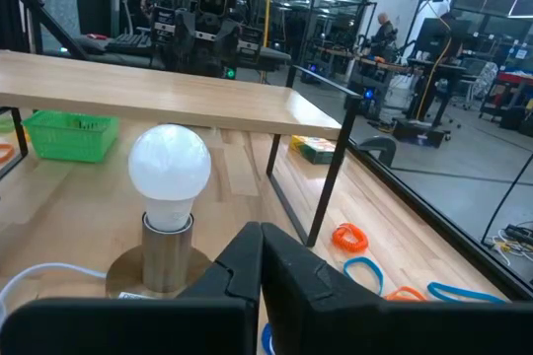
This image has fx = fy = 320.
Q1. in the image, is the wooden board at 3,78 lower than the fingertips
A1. No.

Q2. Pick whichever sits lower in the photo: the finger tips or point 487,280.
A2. Point 487,280.

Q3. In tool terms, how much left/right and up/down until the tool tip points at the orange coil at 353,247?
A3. 132 mm right; 155 mm down.

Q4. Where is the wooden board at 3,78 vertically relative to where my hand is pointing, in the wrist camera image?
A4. 40 mm up.

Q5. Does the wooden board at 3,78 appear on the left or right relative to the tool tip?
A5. Left.

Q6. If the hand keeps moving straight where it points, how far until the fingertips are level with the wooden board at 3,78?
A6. 219 mm.

